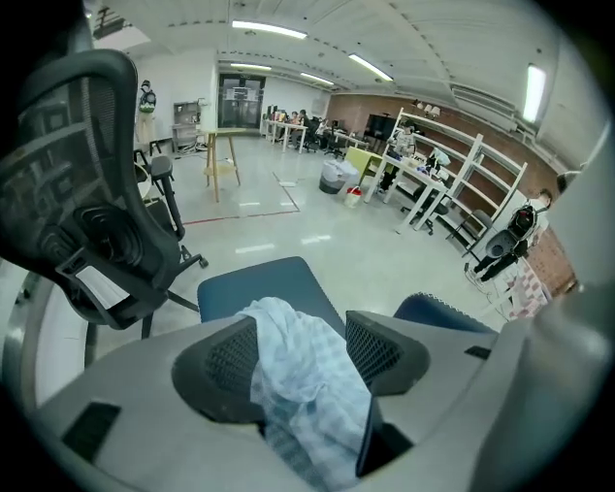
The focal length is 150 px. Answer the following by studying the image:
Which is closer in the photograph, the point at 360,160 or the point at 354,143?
the point at 360,160

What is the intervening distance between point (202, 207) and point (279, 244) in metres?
0.981

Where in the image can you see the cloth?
(306, 380)

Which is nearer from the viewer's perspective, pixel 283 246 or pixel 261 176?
pixel 283 246

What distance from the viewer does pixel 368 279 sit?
44.09 inches

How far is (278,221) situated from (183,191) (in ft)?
4.510

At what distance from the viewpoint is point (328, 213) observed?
5.623 feet

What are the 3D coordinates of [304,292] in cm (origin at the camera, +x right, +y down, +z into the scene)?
(-1.1, 15.5, 47.4)

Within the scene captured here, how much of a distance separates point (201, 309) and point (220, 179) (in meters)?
2.134

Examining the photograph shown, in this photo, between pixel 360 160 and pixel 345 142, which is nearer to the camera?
pixel 360 160

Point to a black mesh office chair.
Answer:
[85,192]

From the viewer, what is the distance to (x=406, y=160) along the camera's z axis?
1.443 m

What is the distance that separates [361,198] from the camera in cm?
227.0

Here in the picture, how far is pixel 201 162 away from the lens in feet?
7.362

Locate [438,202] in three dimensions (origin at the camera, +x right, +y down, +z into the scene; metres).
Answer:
(1.795, -0.590, 1.544)

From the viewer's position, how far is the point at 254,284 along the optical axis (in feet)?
1.475

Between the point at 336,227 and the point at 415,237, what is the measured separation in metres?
1.256

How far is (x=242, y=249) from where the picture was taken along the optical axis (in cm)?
108.0

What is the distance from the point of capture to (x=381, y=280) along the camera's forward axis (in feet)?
3.734
